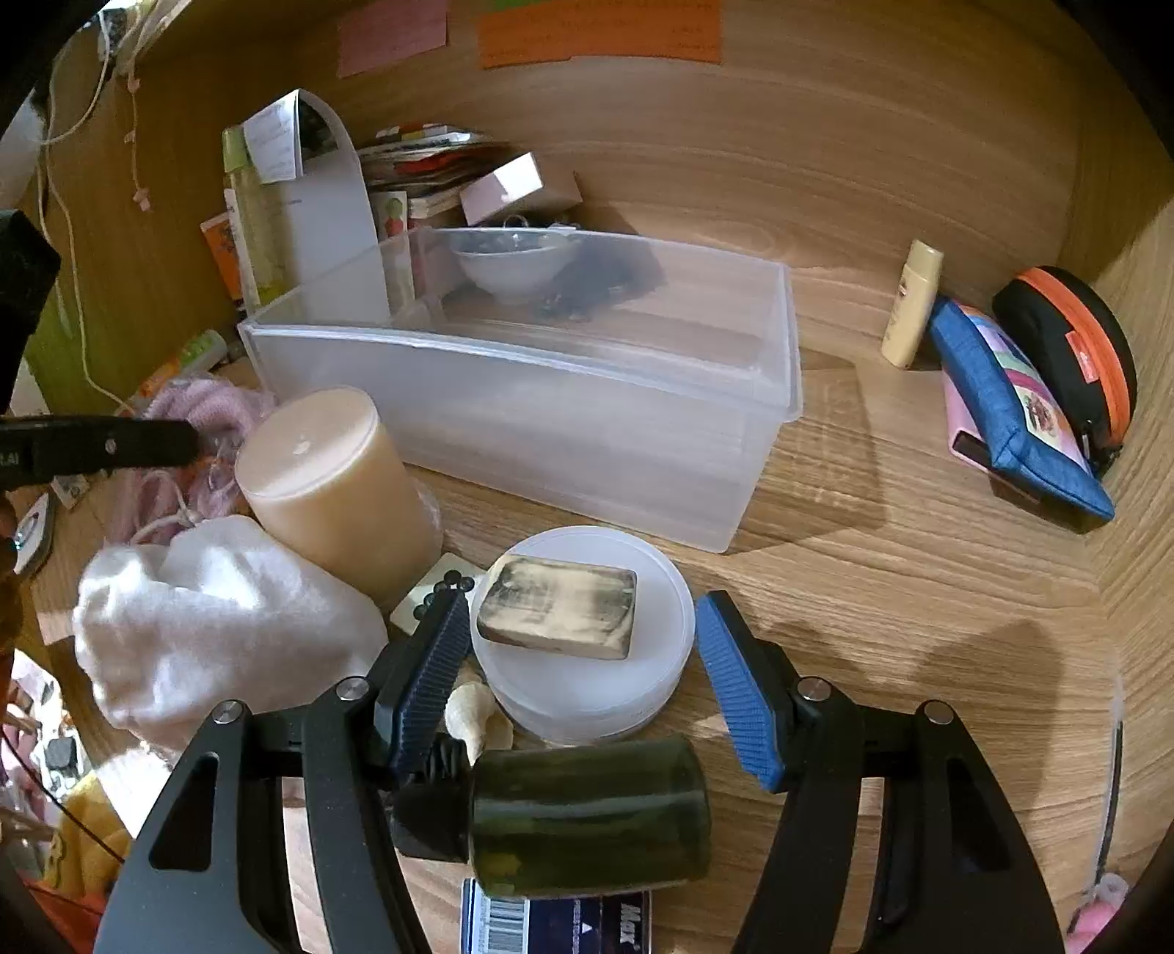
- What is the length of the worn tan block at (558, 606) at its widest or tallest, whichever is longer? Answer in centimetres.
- 4.2 centimetres
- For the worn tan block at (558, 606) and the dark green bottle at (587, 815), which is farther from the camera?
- the worn tan block
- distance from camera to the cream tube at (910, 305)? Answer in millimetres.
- 245 millimetres
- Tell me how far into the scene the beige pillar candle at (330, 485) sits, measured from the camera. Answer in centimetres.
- 11.3 centimetres
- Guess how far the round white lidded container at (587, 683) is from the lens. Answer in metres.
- 0.110 metres
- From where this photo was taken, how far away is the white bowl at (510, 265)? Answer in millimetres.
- 282 millimetres
